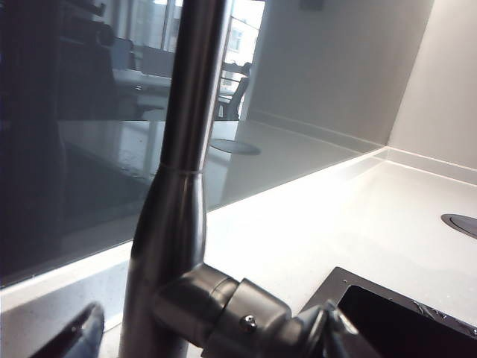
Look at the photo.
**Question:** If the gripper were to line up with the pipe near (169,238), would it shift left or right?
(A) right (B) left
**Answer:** (B) left

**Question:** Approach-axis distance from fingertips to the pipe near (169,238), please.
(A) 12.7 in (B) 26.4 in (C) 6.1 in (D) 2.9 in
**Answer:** (D) 2.9 in

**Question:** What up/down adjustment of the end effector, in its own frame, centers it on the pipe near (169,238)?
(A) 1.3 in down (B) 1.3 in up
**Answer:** (A) 1.3 in down

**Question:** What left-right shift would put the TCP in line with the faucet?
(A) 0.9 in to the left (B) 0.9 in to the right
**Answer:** (A) 0.9 in to the left

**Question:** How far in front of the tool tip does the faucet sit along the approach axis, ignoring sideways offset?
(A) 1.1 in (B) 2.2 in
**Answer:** (B) 2.2 in

